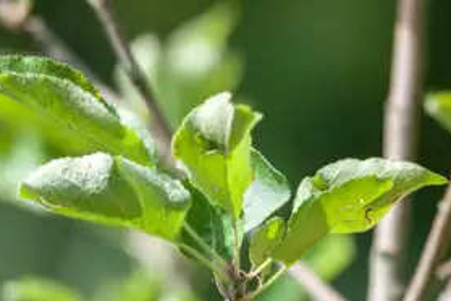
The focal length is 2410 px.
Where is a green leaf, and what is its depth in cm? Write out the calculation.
Position in the image: (340, 204)
Opposite edges: (251, 250), (419, 165)
Span in pixels = sqrt((419 - 251)**2 + (250 - 165)**2) = 188 px
True span ~ 4.7 cm
Distance = focal length * true span / span in pixels = 2410 * 4.7 / 188 = 60.2 cm
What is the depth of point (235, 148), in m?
0.592
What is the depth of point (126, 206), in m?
0.588
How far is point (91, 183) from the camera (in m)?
0.583
